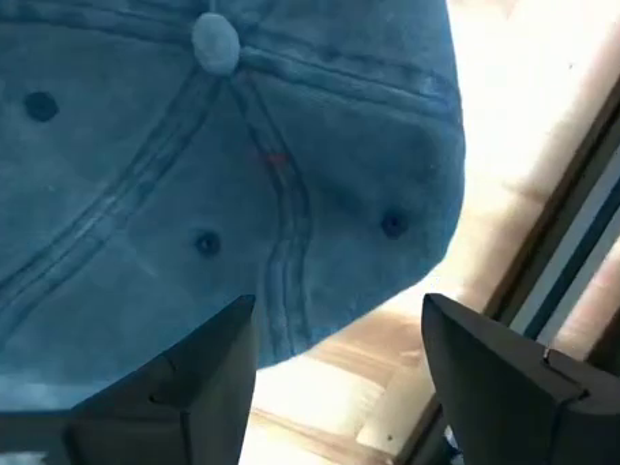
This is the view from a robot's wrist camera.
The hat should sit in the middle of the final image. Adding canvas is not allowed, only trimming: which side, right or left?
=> right
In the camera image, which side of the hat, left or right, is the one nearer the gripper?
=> right
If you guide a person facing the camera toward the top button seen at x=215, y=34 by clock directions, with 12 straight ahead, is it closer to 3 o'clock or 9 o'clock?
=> 3 o'clock
